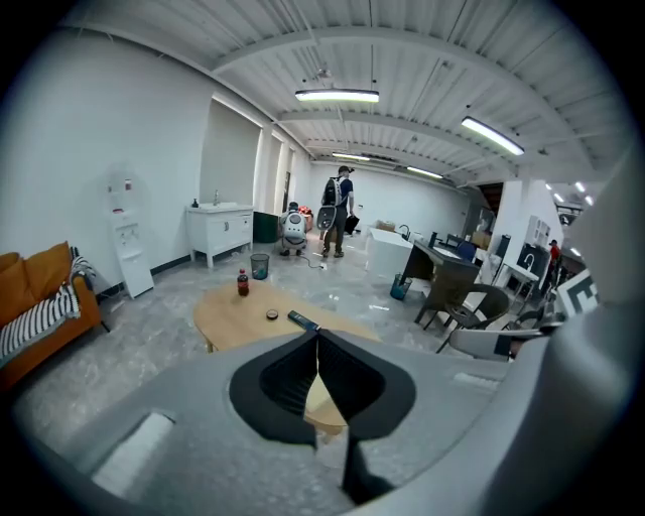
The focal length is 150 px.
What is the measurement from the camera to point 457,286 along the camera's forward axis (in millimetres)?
1196

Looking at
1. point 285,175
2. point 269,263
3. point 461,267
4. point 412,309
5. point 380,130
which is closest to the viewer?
point 461,267

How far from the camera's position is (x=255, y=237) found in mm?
2992

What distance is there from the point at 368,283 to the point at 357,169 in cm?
447.9

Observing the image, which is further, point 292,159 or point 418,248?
point 292,159

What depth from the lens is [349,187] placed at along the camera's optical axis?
2.488 meters

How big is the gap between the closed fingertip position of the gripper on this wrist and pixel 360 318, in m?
1.498

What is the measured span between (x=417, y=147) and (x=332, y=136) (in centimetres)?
241.2

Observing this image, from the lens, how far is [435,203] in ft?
14.639

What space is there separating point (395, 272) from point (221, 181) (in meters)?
3.411

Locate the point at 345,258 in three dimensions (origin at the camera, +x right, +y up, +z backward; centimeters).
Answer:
(51.6, -2.9, -298.9)

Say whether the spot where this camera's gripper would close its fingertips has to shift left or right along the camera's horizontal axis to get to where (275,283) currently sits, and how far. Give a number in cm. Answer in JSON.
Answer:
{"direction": "left", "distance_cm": 54.1}

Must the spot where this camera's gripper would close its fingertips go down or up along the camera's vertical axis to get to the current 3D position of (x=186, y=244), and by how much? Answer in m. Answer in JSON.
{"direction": "up", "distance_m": 0.239}

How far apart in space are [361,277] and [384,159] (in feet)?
14.211

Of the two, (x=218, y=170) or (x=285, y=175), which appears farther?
(x=285, y=175)

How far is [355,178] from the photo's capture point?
196.68 inches

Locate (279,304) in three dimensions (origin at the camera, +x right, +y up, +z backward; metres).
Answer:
(-0.218, -0.265, -0.807)

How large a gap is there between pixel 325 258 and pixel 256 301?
2.101 metres

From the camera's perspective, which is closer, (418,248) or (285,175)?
(418,248)

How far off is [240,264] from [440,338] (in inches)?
104.50

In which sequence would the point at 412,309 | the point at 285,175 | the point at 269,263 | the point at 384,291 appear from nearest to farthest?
the point at 412,309 → the point at 384,291 → the point at 269,263 → the point at 285,175

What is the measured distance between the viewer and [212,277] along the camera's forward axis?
1.647m

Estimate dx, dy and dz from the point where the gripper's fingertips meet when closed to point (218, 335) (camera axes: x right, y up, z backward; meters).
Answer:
(-0.442, -0.284, -0.434)

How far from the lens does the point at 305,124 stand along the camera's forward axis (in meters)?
3.158

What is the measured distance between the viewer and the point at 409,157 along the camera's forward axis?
3.649 meters

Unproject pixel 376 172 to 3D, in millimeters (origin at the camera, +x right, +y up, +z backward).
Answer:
(1998, 2946, -4742)

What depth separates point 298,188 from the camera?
16.524 ft
